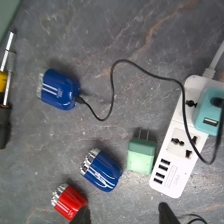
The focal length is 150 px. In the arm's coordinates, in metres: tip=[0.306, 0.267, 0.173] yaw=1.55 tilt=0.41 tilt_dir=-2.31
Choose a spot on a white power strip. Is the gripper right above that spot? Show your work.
White power strip: at (180, 151)
Going straight down, the gripper lands at: (153, 150)
Offset right in the image ≈ 0.037 m
Offset up in the image ≈ 0.003 m
Image right, in the arm's axes = (cos(yaw), sin(yaw)) = (cos(1.55), sin(1.55)) = (0.021, 1.000)
Image up, in the arm's axes = (-sin(yaw), cos(yaw)) = (-1.000, 0.021)
Move = offset right × image right + offset up × image up = 0.037 × (0.021, 1.000) + 0.003 × (-1.000, 0.021) = (-0.002, 0.037) m
Goal = tip + move = (0.306, 0.267) + (-0.002, 0.037) = (0.304, 0.304) m
Length of the move = √((-0.002)² + 0.037²) = 0.037 m
Lined up (within 0.02 m)? 0.037 ≥ 0.02, so no
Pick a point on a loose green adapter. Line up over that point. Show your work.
Loose green adapter: at (140, 153)
Going straight down, the gripper lands at: (153, 150)
Offset right in the image ≈ -0.019 m
Offset up in the image ≈ -0.007 m
Image right, in the arm's axes = (cos(yaw), sin(yaw)) = (cos(1.55), sin(1.55)) = (0.021, 1.000)
Image up, in the arm's axes = (-sin(yaw), cos(yaw)) = (-1.000, 0.021)
Move = offset right × image right + offset up × image up = -0.019 × (0.021, 1.000) + (-0.007) × (-1.000, 0.021) = (0.007, -0.019) m
Goal = tip + move = (0.306, 0.267) + (0.007, -0.019) = (0.313, 0.248) m
Length of the move = √(0.007² + (-0.019)²) = 0.02025 m
Already lined up (within 0.02 m)? 0.02025 ≥ 0.02, so no
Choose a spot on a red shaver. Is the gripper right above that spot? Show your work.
Red shaver: at (69, 201)
Going straight down, the gripper lands at: (153, 150)
Offset right in the image ≈ -0.159 m
Offset up in the image ≈ -0.114 m
Image right, in the arm's axes = (cos(yaw), sin(yaw)) = (cos(1.55), sin(1.55)) = (0.021, 1.000)
Image up, in the arm's axes = (-sin(yaw), cos(yaw)) = (-1.000, 0.021)
Move = offset right × image right + offset up × image up = -0.159 × (0.021, 1.000) + (-0.114) × (-1.000, 0.021) = (0.111, -0.161) m
Goal = tip + move = (0.306, 0.267) + (0.111, -0.161) = (0.417, 0.106) m
Length of the move = √(0.111² + (-0.161)²) = 0.196 m
Lined up (within 0.02 m)? 0.196 ≥ 0.02, so no
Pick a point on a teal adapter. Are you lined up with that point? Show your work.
Teal adapter: at (215, 111)
Going straight down, the gripper lands at: (153, 150)
Offset right in the image ≈ 0.064 m
Offset up in the image ≈ 0.058 m
Image right, in the arm's axes = (cos(yaw), sin(yaw)) = (cos(1.55), sin(1.55)) = (0.021, 1.000)
Image up, in the arm's axes = (-sin(yaw), cos(yaw)) = (-1.000, 0.021)
Move = offset right × image right + offset up × image up = 0.064 × (0.021, 1.000) + 0.058 × (-1.000, 0.021) = (-0.057, 0.065) m
Goal = tip + move = (0.306, 0.267) + (-0.057, 0.065) = (0.249, 0.332) m
Length of the move = √((-0.057)² + 0.065²) = 0.086 m
Lined up (within 0.02 m)? 0.086 ≥ 0.02, so no
